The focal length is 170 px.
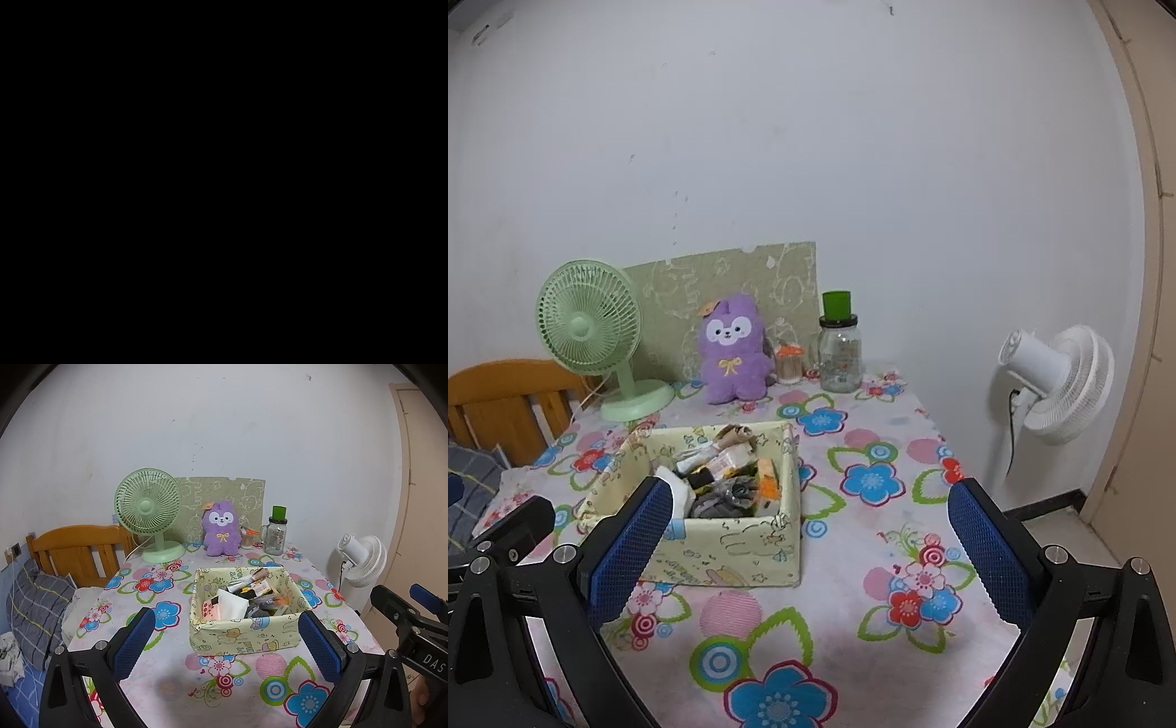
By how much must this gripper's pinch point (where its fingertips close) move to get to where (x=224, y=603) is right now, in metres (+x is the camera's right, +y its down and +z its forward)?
(-0.001, 0.045, 0.179)

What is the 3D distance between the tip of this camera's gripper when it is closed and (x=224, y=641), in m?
0.148

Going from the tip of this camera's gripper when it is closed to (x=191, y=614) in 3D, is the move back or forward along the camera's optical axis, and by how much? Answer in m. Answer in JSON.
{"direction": "forward", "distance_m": 0.110}

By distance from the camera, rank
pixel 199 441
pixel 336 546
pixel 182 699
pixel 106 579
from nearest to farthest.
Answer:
pixel 182 699 < pixel 199 441 < pixel 106 579 < pixel 336 546

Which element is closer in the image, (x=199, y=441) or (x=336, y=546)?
(x=199, y=441)

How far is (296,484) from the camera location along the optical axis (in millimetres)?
673

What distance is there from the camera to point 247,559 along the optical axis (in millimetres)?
625

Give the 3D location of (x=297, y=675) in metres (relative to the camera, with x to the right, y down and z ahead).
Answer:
(0.125, 0.201, 0.231)

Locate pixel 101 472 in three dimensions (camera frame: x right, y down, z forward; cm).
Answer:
(-56.1, -38.9, 54.7)

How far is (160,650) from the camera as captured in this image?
27.6cm

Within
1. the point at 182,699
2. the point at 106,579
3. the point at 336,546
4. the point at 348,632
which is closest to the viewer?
the point at 182,699

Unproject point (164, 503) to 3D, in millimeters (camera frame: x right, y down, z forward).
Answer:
(-179, -165, 461)

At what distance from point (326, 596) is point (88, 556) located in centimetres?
104.0

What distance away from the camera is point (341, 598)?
41.4 centimetres

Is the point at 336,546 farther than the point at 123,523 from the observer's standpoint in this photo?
Yes

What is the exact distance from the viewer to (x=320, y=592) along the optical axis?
0.444m

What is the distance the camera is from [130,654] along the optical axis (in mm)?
71

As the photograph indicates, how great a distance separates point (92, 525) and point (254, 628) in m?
0.829

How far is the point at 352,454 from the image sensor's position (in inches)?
23.63

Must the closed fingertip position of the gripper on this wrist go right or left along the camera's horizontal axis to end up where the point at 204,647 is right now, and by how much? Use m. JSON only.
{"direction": "left", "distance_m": 0.034}

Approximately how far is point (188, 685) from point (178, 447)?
743 mm

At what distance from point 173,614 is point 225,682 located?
0.641ft

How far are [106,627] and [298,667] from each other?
0.407 metres

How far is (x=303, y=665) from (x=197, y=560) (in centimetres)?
47.0

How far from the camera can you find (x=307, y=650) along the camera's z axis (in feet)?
0.904

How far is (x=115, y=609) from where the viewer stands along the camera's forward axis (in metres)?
0.355

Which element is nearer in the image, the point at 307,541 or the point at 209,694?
the point at 209,694
